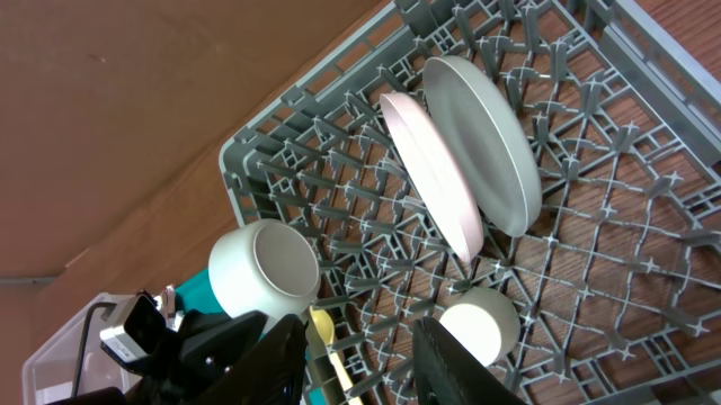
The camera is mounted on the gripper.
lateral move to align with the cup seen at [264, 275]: Left 8.7 cm.
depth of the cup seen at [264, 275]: 33.6 cm.
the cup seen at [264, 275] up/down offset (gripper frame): Down 13.1 cm.
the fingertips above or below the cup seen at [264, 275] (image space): Below.
